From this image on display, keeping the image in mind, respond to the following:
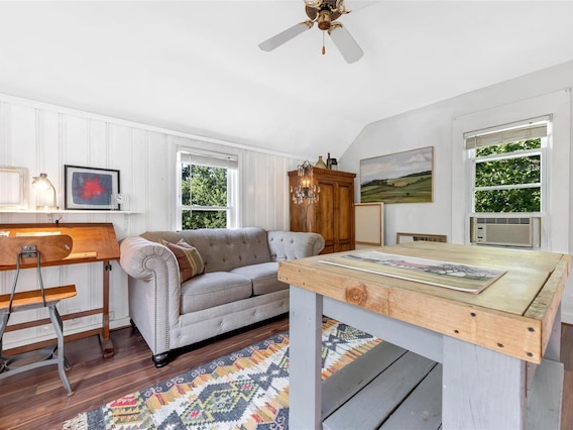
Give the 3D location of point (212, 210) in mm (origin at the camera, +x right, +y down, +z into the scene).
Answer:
(-967, -61, 3454)

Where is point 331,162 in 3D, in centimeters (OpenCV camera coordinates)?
(76, -89, 439)

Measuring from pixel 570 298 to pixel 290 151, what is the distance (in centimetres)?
370

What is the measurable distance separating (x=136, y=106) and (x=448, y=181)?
12.4ft

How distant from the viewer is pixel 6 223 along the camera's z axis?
2.20m

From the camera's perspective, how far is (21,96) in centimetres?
227

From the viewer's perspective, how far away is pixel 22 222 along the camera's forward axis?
90.0 inches

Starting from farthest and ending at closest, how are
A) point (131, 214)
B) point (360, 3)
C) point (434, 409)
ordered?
1. point (131, 214)
2. point (360, 3)
3. point (434, 409)

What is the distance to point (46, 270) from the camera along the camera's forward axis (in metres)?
2.37

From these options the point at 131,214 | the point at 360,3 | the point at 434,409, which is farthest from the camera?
the point at 131,214

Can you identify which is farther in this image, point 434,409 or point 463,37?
point 463,37

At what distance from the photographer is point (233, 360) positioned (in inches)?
78.9

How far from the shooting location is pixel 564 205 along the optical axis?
2.61 m

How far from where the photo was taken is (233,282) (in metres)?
2.36

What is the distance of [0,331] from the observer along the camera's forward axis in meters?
1.62

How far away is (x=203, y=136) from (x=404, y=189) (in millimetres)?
2879

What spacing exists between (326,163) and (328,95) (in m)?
1.41

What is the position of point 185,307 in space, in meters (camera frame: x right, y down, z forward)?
(-0.80, 0.73, 2.09)

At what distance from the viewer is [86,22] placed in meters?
1.91

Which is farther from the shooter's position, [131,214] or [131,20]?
[131,214]

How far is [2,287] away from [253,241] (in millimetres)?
2250

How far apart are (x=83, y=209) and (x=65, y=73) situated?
1.16 m

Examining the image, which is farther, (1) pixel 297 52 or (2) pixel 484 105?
(2) pixel 484 105
